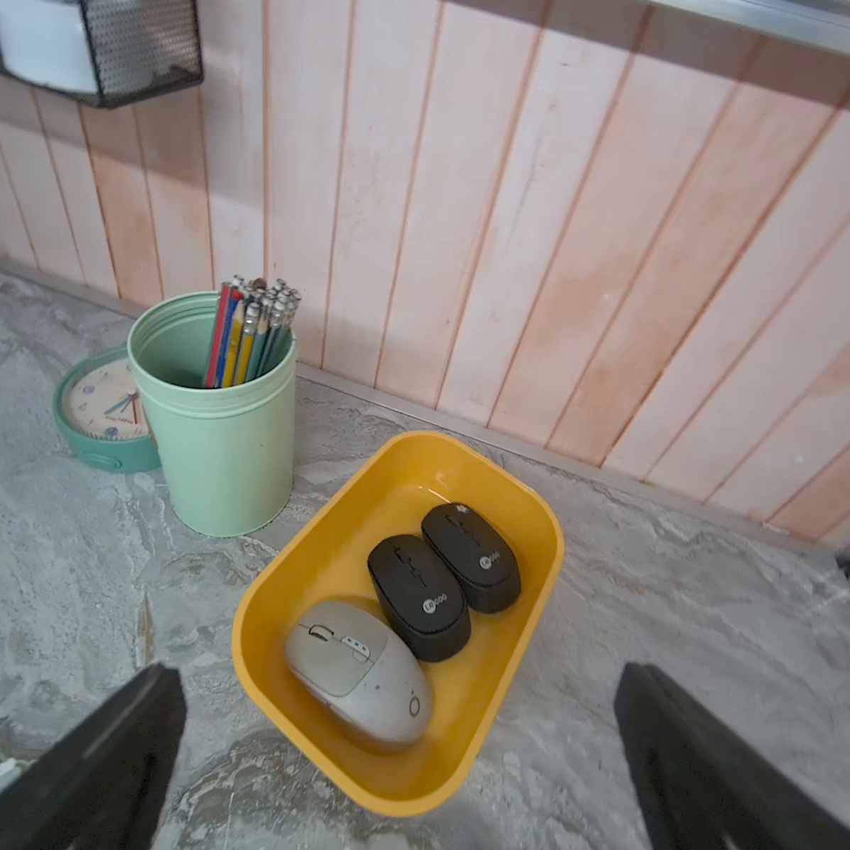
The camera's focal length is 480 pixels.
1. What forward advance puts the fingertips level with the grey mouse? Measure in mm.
~143 mm
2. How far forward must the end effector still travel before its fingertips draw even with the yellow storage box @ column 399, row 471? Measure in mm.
~307 mm
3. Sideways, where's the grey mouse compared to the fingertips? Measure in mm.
33 mm to the left
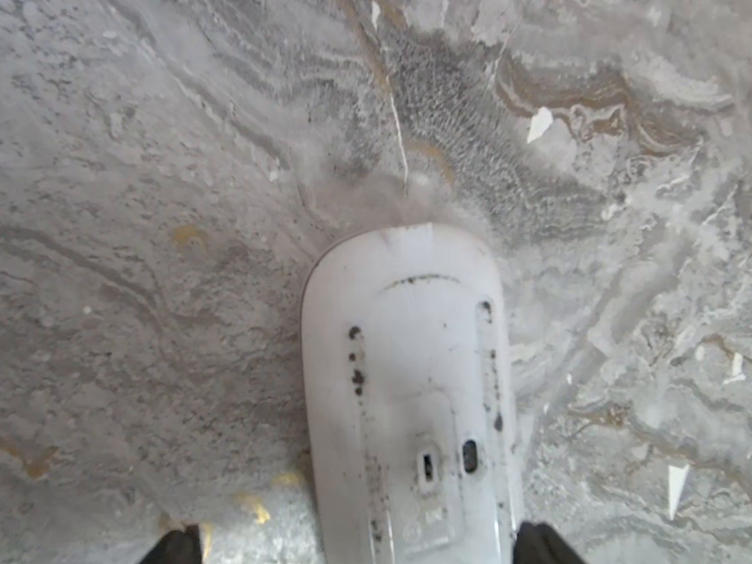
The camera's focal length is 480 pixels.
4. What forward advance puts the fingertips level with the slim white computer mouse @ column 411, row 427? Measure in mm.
~23 mm
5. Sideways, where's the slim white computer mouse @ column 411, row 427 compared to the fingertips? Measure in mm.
12 mm to the right
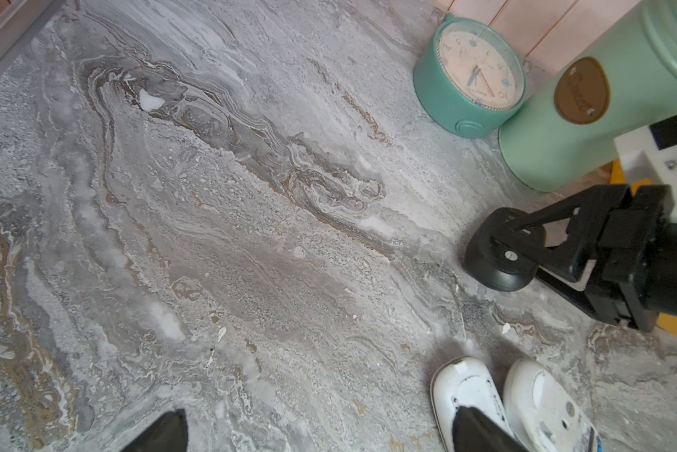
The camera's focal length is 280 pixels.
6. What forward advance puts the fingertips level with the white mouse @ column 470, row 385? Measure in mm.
~93 mm
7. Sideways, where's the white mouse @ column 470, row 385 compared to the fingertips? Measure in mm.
118 mm to the right
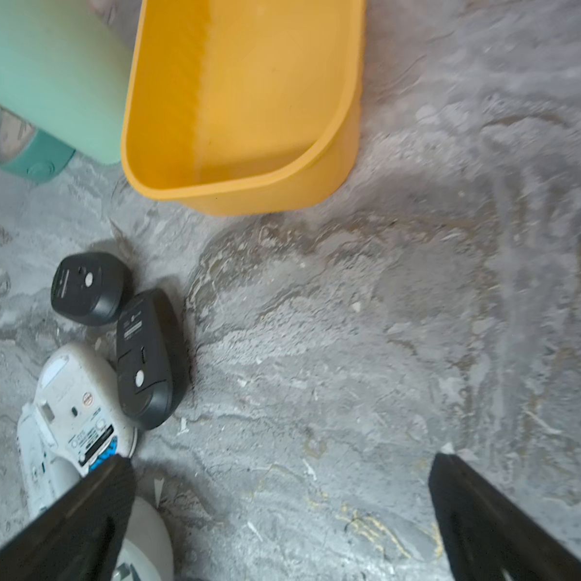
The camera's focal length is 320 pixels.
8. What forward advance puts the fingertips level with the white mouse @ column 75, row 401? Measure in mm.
~128 mm
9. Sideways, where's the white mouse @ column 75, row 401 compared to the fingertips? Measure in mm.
167 mm to the left
